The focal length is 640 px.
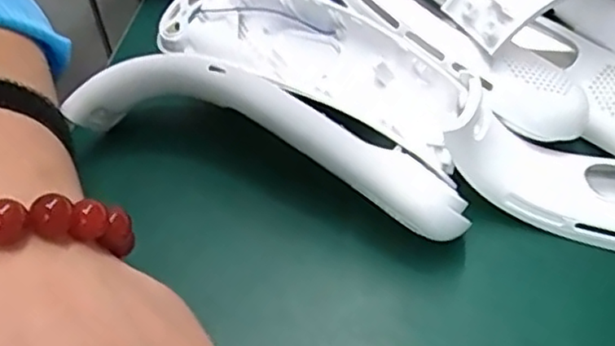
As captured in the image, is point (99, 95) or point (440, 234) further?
point (99, 95)

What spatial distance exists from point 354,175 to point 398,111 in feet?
0.163

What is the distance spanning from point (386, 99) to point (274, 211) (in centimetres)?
7.9

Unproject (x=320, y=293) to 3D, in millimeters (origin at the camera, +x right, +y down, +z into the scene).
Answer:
(6, 55, 292)

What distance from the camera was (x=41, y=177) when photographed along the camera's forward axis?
23.1cm

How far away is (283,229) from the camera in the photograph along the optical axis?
0.319 meters

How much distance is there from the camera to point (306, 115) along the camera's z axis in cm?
28.3

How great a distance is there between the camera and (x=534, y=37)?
0.374 m

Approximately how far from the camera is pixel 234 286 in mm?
297

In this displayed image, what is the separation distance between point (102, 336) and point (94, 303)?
12 millimetres

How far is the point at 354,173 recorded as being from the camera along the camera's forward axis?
28.6 cm

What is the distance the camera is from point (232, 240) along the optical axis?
31.8 centimetres

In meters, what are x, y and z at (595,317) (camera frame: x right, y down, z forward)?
(0.136, 0.068, 0.294)

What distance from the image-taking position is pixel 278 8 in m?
0.345

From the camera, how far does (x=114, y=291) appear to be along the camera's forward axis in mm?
212

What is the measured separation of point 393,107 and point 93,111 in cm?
14.9

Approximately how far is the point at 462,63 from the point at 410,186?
0.254ft

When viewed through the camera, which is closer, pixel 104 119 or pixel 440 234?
pixel 440 234

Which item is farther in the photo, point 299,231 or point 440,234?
point 299,231

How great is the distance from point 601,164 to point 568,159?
0.68 inches

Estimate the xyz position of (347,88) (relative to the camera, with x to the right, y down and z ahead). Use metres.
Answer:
(0.021, -0.044, 0.330)
